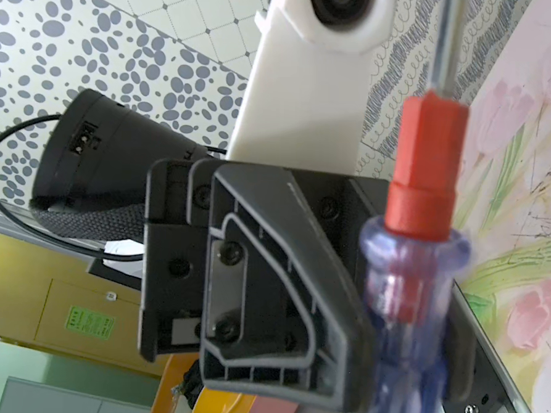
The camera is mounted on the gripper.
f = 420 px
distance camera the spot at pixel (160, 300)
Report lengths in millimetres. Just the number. 153
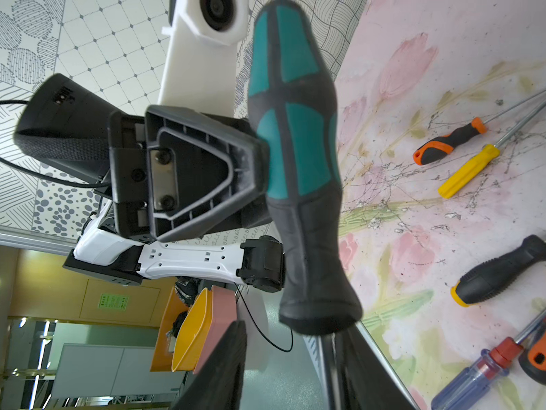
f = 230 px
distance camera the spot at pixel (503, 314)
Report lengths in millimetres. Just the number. 204
